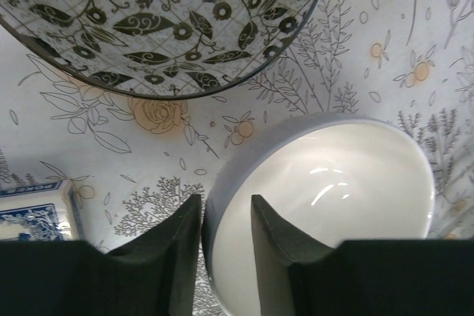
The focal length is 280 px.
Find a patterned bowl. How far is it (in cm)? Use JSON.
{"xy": [157, 49], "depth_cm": 12.3}
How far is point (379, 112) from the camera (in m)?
0.194
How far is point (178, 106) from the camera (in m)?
0.156
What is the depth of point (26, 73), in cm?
13.2
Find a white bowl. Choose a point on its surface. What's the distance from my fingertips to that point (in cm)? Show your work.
Where the fingertips would meet: pixel (227, 196), depth ~ 14.9 cm
White bowl: pixel (336, 167), depth ~ 16.0 cm
Ahead = object depth - fingertip depth = 16.0 - 14.9 = 1.1 cm
Right of the fingertips ~ 6.1 cm
Down from the fingertips ~ -1.5 cm
Distance = sqrt(ahead**2 + right**2 + down**2) = sqrt(1.1**2 + 6.1**2 + (-1.5)**2) = 6.4 cm
